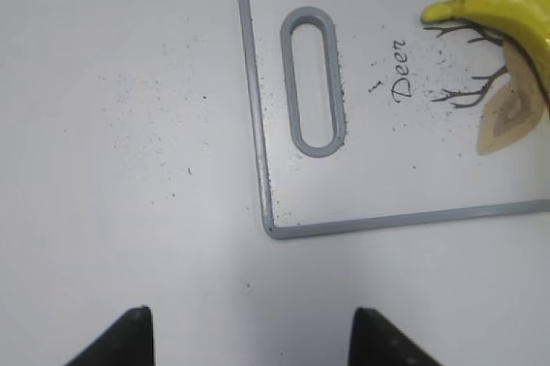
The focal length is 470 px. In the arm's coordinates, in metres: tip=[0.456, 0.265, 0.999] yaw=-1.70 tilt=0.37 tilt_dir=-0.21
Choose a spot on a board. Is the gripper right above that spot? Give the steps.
Board: pixel (396, 156)
Where the gripper would land: (237, 263)
Offset right in the image ≈ 0.117 m
Offset up in the image ≈ 0.081 m
Image right, in the arm's axes = (cos(yaw), sin(yaw)) = (cos(-1.70), sin(-1.70)) = (-0.129, -0.992)
Image up, in the arm's axes = (-sin(yaw), cos(yaw)) = (0.992, -0.129)
Move = offset right × image right + offset up × image up = 0.117 × (-0.129, -0.992) + 0.081 × (0.992, -0.129) = (0.065, -0.127) m
Goal = tip + move = (0.456, 0.265) + (0.065, -0.127) = (0.521, 0.138) m
Length of the move = √(0.065² + (-0.127)²) = 0.143 m
Lined up (within 0.02 m)? 0.143 ≥ 0.02, so no
